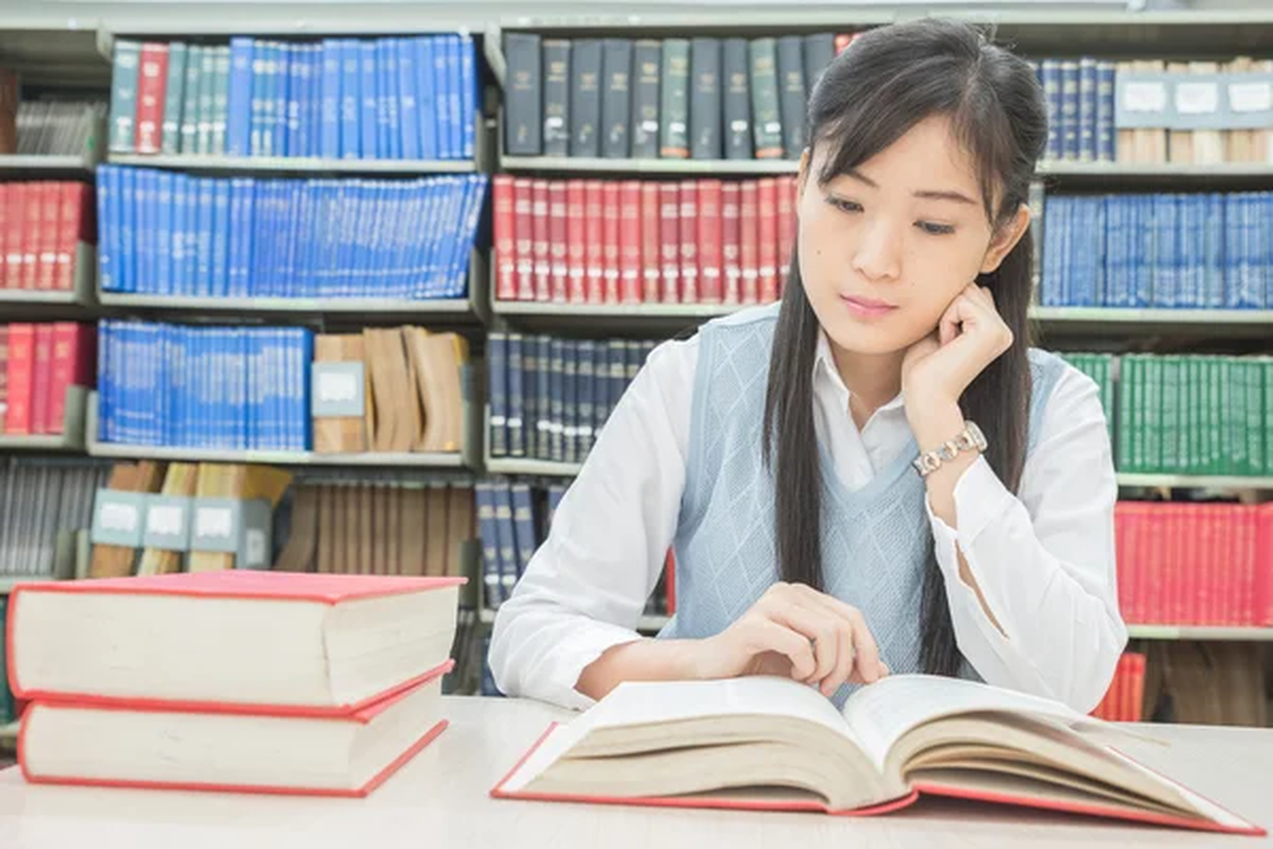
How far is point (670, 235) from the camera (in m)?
2.717
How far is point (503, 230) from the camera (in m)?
2.709
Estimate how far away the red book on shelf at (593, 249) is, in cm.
272.3
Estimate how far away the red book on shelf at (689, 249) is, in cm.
271.3
